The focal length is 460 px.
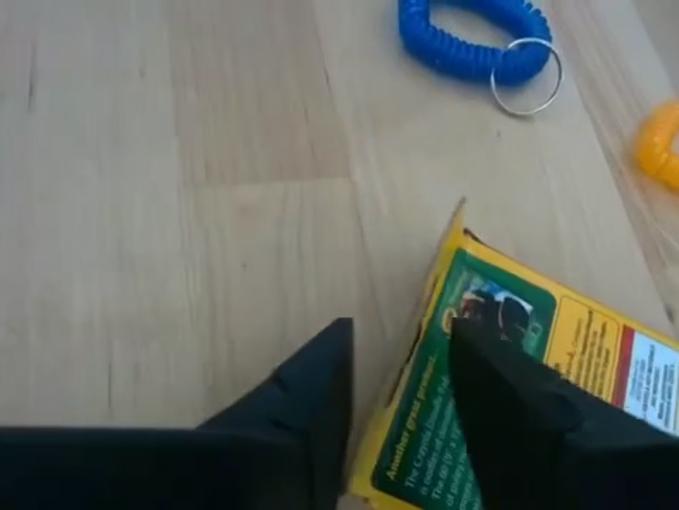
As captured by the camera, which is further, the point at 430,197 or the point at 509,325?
the point at 430,197

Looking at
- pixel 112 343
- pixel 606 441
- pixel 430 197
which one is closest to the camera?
pixel 606 441

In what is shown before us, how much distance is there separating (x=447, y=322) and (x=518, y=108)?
3.49 inches

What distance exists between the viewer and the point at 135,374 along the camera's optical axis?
0.107 metres

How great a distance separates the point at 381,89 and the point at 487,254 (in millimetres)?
65

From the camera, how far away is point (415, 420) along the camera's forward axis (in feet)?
0.334

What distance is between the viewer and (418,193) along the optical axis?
138 millimetres

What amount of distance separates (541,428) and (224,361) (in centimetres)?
7.5

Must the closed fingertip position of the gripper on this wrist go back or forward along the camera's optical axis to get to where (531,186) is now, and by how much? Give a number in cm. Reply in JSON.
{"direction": "forward", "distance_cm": 3.8}

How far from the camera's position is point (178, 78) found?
135 millimetres

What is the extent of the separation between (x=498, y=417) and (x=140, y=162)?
0.107m

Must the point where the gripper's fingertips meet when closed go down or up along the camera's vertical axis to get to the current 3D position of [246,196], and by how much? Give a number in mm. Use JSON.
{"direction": "up", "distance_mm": 36}

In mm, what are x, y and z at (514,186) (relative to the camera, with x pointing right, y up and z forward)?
(56, 22, 145)

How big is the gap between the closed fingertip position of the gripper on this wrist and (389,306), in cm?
1.6

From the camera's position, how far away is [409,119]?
14.6 cm

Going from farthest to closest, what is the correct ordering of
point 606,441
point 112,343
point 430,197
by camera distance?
1. point 430,197
2. point 112,343
3. point 606,441

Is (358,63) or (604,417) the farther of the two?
(358,63)

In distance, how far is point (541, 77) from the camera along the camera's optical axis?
0.539ft

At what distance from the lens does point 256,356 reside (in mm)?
113

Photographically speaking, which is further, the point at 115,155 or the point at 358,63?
the point at 358,63

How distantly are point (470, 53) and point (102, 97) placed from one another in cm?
11.3

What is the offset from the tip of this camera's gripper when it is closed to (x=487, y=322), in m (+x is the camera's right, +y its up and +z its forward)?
(0.023, 0.003, 0.005)

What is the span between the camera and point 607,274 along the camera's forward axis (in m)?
0.141

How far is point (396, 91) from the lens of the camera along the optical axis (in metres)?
0.149

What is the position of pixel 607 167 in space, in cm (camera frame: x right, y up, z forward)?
(9.4, 3.1, 15.6)

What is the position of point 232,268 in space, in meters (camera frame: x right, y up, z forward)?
(-0.027, -0.003, 0.119)

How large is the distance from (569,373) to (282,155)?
97 millimetres
